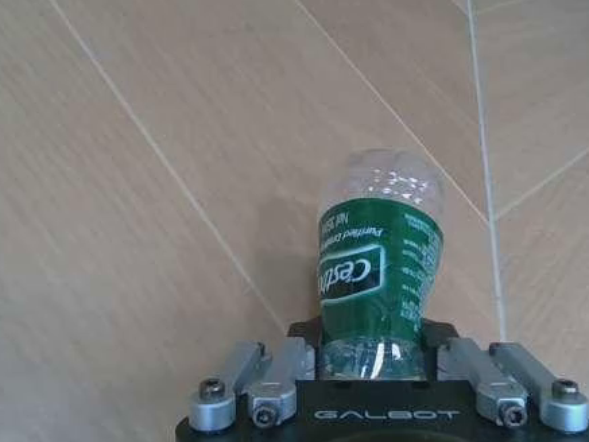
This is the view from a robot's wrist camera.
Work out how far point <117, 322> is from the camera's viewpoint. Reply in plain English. From where the picture was taken, point <117, 322> is about 8.7in away.
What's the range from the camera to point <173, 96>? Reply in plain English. The depth at point <173, 96> is 11.1in.
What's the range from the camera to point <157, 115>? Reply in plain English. From the lens, point <157, 115> is about 10.8in away.
